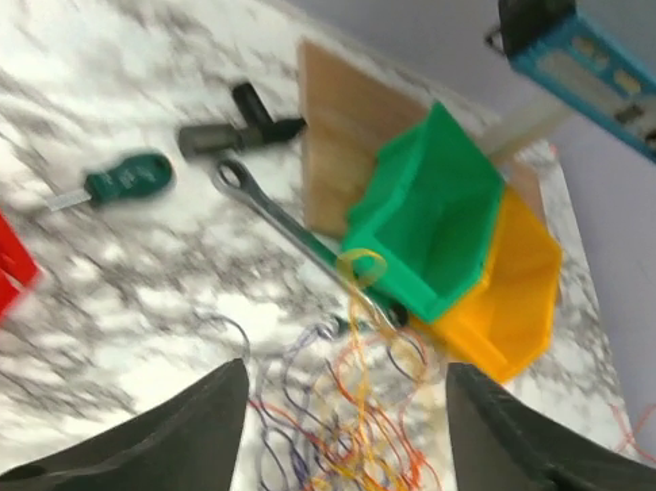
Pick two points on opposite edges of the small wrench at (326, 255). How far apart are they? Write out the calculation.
Physical span ≈ 22.7 cm
Endpoints: (216, 165), (406, 320)
Span in the image = sqrt((406 - 216)^2 + (320 - 165)^2) = 245 px
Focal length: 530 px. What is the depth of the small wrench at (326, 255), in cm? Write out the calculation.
Depth = focal length * physical span / span in the image = 530 * 22.7 / 245 = 49.1 cm
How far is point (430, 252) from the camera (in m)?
0.575
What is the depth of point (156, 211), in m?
0.395
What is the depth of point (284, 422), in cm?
41.5
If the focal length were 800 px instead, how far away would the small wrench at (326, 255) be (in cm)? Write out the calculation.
Depth = focal length * physical span / span in the image = 800 * 22.7 / 245 = 74.1 cm
